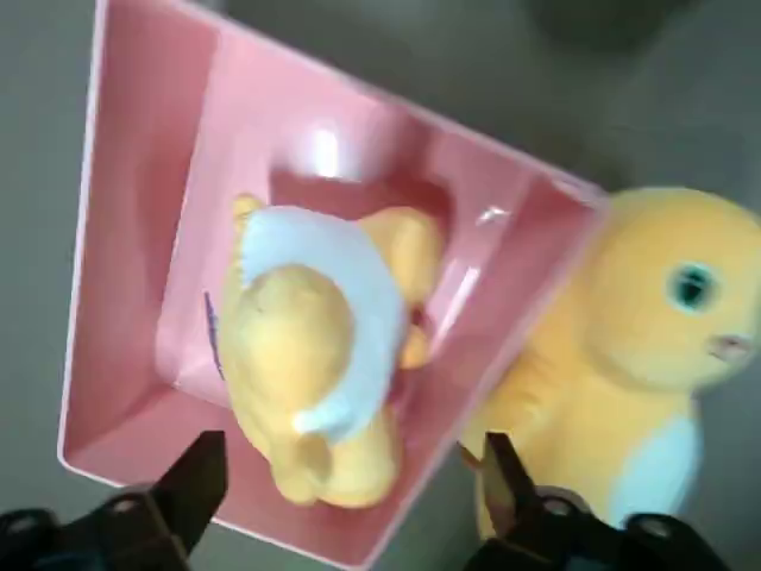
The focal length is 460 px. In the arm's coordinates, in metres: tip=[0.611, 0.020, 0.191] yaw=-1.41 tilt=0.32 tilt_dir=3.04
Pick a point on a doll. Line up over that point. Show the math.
Doll: at (315, 380)
Going straight down, the gripper lands at: (390, 288)
Offset right in the picture ≈ -0.033 m
Offset up in the picture ≈ -0.026 m
Picture right, in the arm's axes = (cos(yaw), sin(yaw)) = (cos(-1.41), sin(-1.41)) = (0.160, -0.987)
Picture up, in the arm's axes = (-sin(yaw), cos(yaw)) = (0.987, 0.160)
Move = offset right × picture right + offset up × picture up = -0.033 × (0.160, -0.987) + (-0.026) × (0.987, 0.160) = (-0.031, 0.028) m
Target = tip + move = (0.611, 0.020) + (-0.031, 0.028) = (0.580, 0.048) m
Length of the move = √((-0.031)² + 0.028²) = 0.042 m
Lined up already (within 0.02 m)? 0.042 ≥ 0.02, so no
